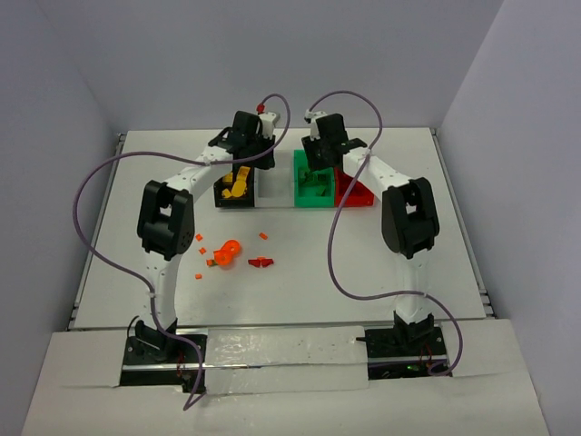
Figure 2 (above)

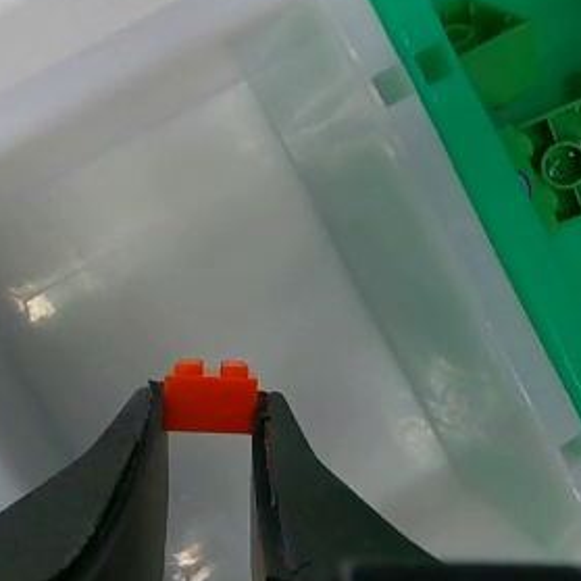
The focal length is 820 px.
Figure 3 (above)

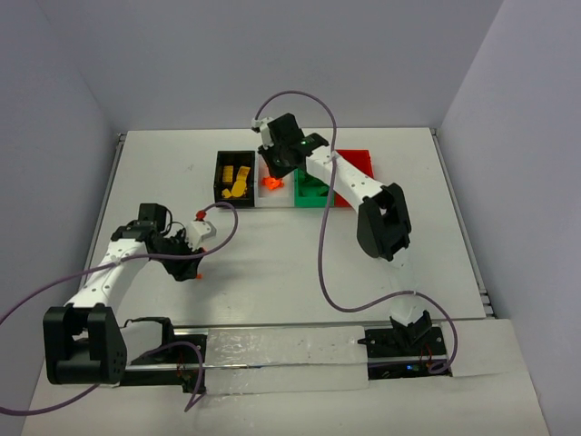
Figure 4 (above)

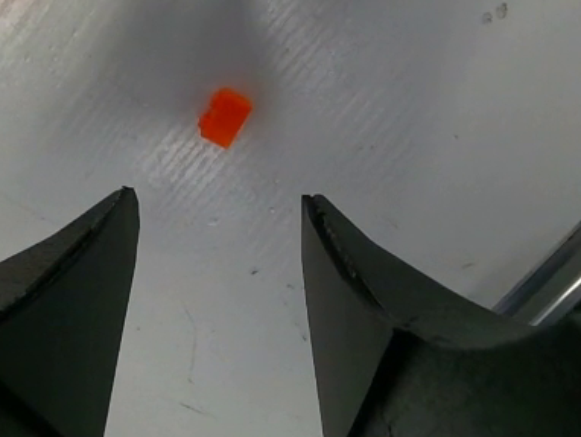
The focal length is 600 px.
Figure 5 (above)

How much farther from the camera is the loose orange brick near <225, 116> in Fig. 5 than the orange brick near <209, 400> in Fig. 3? 4.9 centimeters.
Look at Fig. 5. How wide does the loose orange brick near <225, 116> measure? 1.3 centimeters.
